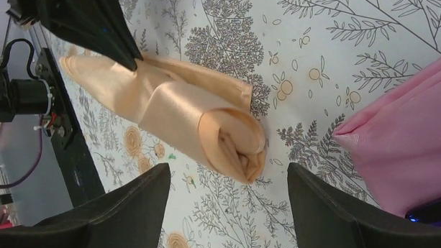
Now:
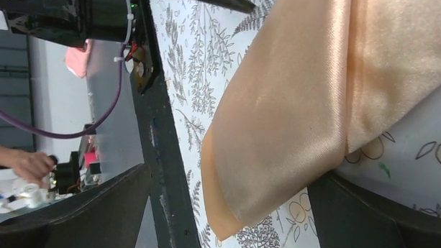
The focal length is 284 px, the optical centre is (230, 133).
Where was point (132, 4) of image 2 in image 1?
[50, 87]
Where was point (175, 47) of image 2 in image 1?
[88, 112]
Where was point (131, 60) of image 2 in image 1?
[51, 126]
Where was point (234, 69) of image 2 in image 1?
[125, 120]
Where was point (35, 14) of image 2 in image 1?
out of view
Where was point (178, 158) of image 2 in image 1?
[99, 186]
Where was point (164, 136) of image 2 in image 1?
[86, 175]
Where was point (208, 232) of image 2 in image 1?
hidden
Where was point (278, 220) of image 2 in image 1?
hidden
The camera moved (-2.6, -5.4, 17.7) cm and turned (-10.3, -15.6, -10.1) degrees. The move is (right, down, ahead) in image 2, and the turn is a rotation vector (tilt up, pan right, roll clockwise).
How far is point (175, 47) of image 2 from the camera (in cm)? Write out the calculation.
In image 1: (88, 112)
Lens distortion: small
With the camera's turn undone = (88, 112) rotated by (10.3, 15.6, 10.1) degrees = (181, 47)
Shift in x = 181 - 175 = 6 px, too small to triangulate
Depth: about 28.9 cm
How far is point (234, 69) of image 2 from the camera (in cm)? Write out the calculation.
In image 1: (125, 120)
Lens distortion: small
With the camera's turn undone = (125, 120) rotated by (10.3, 15.6, 10.1) degrees = (213, 59)
Shift in x = 213 - 234 = -21 px
Pixels from centre = 213 - 230 = -17 px
Depth = (focal length * move right - pixels from centre * move ahead) / shift = (284 * (-2.6) - (-17) * 17.7) / (-21) = (-738.4 - (-300.9)) / (-21) = -437.5 / (-21) = 20.8 cm
